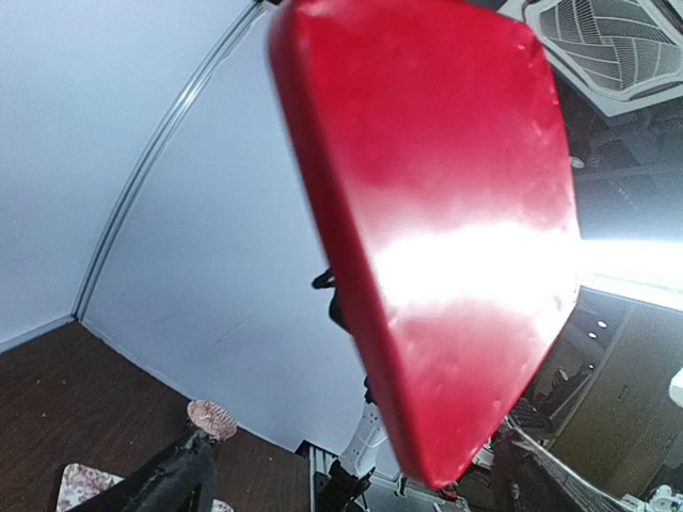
Q: What's the depth to the lid @ (448, 213), in mm? Return JSON.
A: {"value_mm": 105}
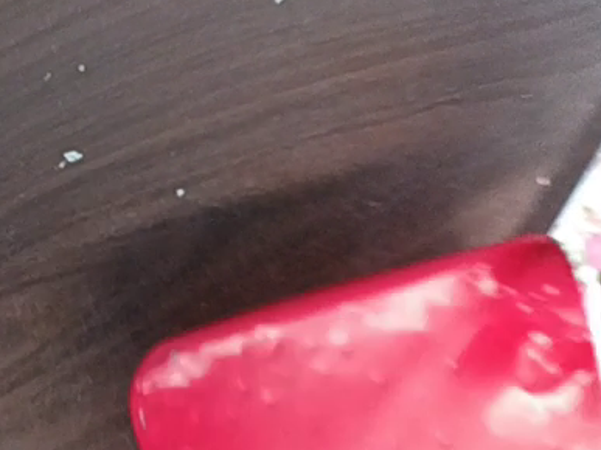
Q: What's the depth to the red box @ (379, 424), in mm? Return JSON.
A: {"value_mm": 167}
